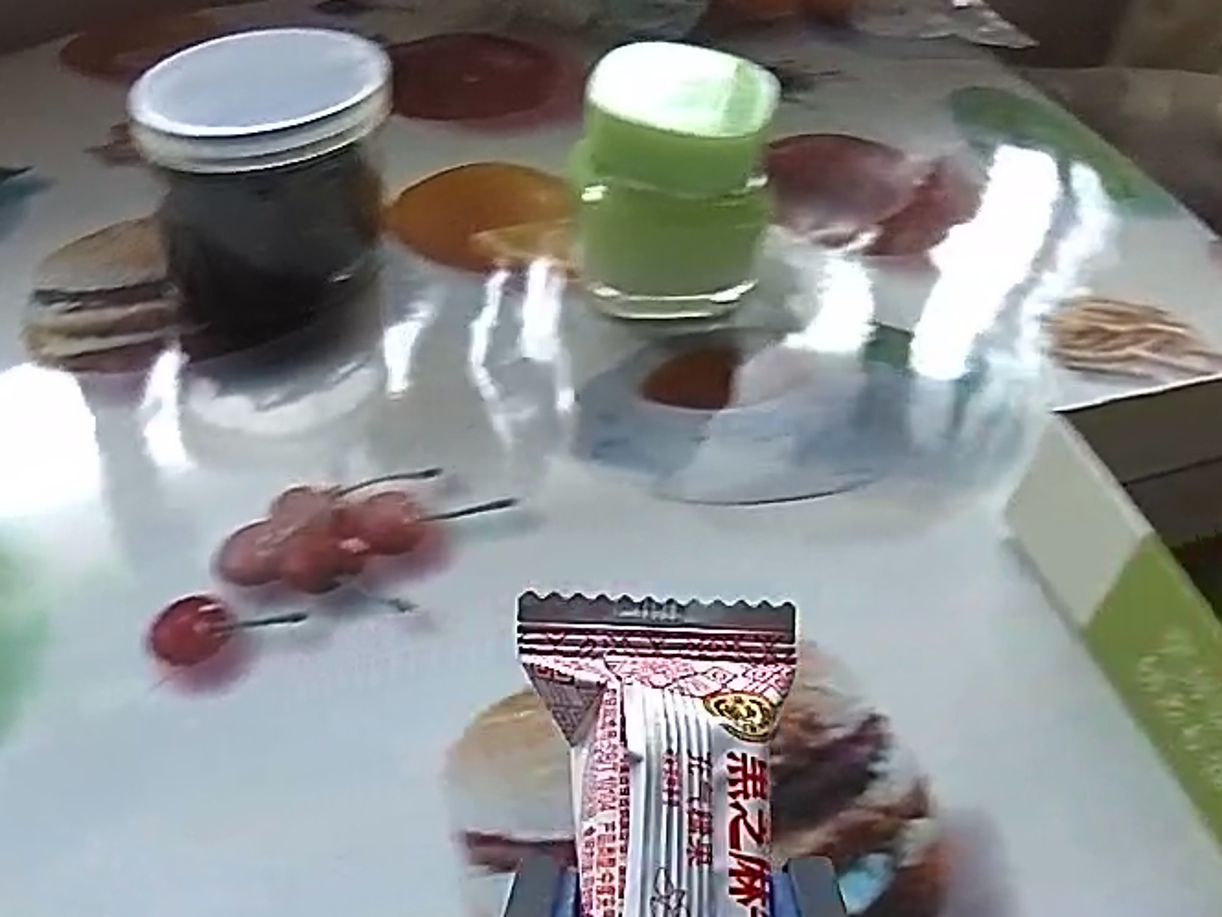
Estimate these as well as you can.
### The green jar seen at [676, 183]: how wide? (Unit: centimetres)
5.0 centimetres, roughly.

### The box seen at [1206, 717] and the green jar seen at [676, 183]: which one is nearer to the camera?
It looks like the box is nearer.

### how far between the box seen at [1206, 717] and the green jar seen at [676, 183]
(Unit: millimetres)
It comes to 180 millimetres.

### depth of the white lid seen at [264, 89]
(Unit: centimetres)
That's 26.1 centimetres.

